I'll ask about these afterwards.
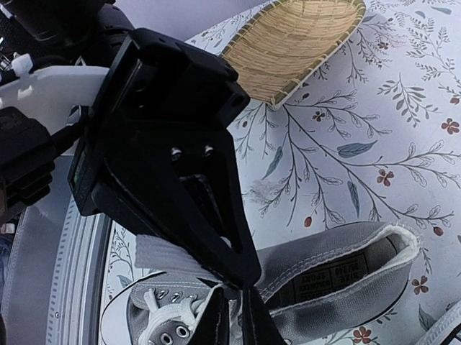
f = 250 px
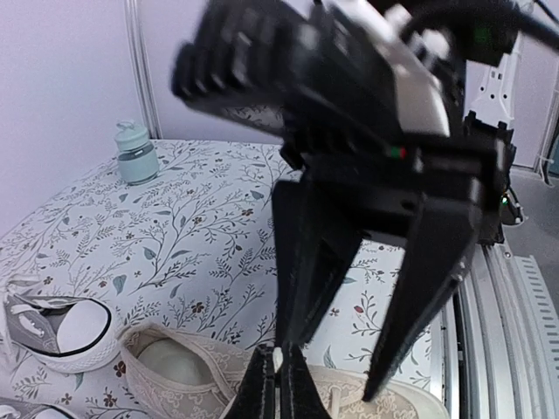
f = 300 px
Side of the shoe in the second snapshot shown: left.
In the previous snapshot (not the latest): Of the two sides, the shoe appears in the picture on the right.
